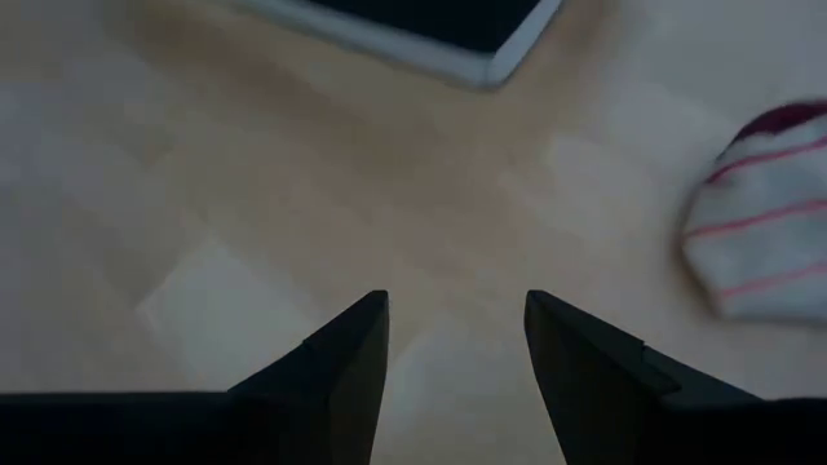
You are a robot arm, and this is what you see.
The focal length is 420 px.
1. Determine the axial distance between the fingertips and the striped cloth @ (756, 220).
47 mm
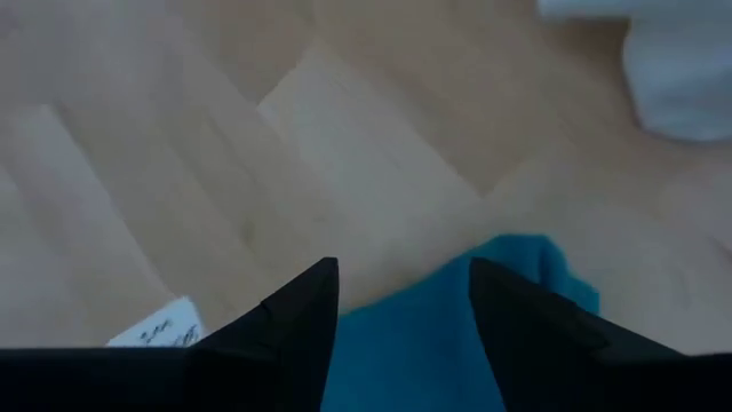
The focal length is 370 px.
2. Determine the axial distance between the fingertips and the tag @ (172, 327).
43 mm
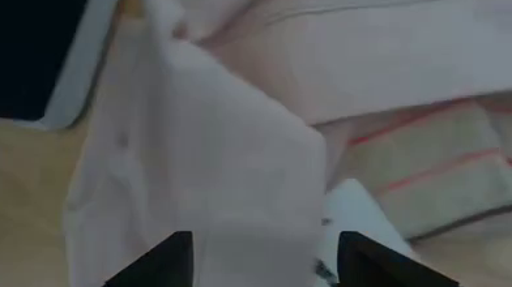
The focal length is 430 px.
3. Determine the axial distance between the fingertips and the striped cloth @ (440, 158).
48 mm
